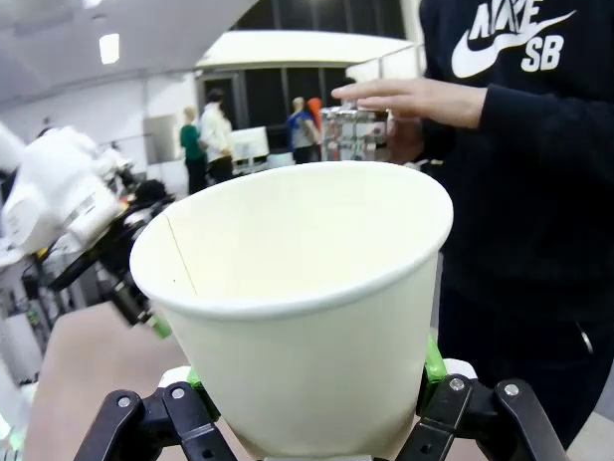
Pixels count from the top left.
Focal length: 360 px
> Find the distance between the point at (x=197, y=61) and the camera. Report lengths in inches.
around 217.0 inches
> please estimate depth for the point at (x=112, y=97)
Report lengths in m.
around 5.354 meters
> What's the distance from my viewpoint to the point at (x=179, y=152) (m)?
around 6.041 meters
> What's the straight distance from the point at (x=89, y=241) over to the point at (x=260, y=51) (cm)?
around 661.9 centimeters
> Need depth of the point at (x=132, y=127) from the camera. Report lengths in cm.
around 562.9 centimeters
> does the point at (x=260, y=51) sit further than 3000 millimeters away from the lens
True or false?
true
